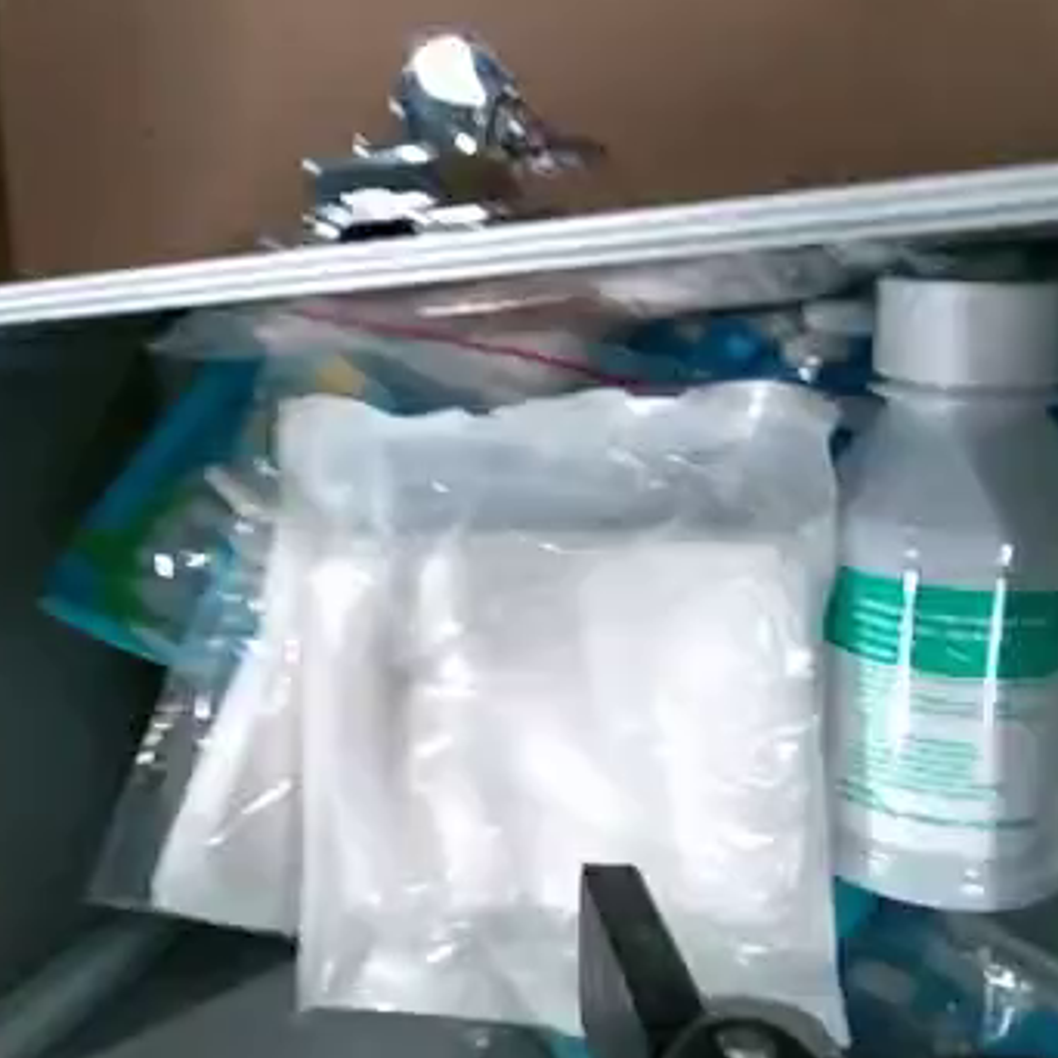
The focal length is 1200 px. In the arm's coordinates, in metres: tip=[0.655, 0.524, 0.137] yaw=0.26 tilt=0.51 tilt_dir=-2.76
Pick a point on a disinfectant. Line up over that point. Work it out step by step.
Disinfectant: pixel (948, 657)
Going straight down, the gripper lands at: (474, 737)
Offset right in the image ≈ 0.072 m
Offset up in the image ≈ 0.020 m
Image right, in the arm's axes = (cos(yaw), sin(yaw)) = (cos(0.26), sin(0.26)) = (0.966, 0.257)
Image up, in the arm's axes = (-sin(yaw), cos(yaw)) = (-0.257, 0.966)
Move = offset right × image right + offset up × image up = 0.072 × (0.966, 0.257) + 0.020 × (-0.257, 0.966) = (0.064, 0.038) m
New position = tip + move = (0.655, 0.524) + (0.064, 0.038) = (0.719, 0.562) m
Distance to move = √(0.064² + 0.038²) = 0.074 m
Lined up before moving (within 0.02 m)? 0.074 ≥ 0.02, so no
